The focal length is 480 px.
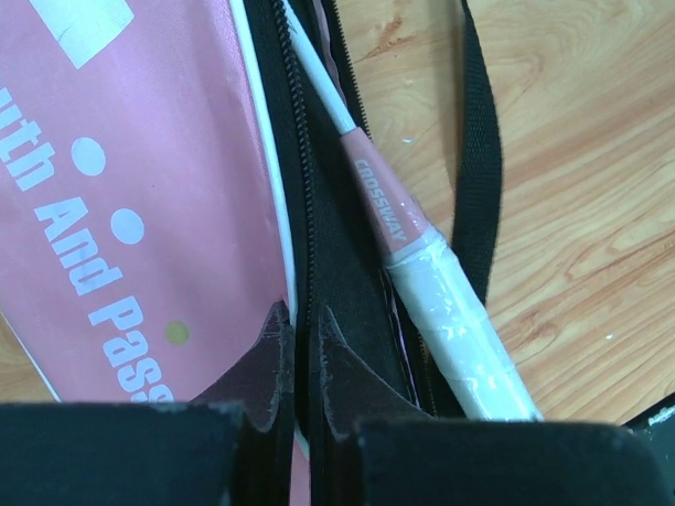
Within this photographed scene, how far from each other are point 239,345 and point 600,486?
0.151m

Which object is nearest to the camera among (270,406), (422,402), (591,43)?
(270,406)

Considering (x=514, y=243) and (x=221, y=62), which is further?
(x=514, y=243)

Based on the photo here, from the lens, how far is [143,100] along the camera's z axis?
0.545 feet

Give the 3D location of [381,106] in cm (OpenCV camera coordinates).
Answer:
(1.8, -6.2, 20.2)

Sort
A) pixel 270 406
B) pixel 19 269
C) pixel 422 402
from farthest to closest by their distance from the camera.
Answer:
pixel 422 402 > pixel 19 269 > pixel 270 406

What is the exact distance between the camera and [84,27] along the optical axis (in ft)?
0.534

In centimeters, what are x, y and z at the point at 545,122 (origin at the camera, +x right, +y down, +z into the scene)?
(9.2, -5.8, 21.8)

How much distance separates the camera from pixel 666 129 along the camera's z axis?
231 mm

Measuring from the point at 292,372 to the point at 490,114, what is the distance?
0.540 ft

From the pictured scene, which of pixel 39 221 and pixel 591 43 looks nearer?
pixel 39 221

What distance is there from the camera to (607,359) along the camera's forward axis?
8.80 inches

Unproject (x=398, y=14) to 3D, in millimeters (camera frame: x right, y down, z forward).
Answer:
(26, -101, 204)

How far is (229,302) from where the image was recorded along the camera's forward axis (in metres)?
0.172

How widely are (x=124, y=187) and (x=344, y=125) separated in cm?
8.2

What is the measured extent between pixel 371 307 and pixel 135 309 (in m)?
0.087

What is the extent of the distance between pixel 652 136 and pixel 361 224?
152 millimetres

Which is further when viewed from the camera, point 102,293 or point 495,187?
point 495,187

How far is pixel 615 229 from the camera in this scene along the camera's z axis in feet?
0.738

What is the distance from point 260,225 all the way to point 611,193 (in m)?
0.163

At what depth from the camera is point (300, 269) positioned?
12.5cm

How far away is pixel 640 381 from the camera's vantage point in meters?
0.227

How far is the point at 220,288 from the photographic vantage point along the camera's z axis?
6.75 inches
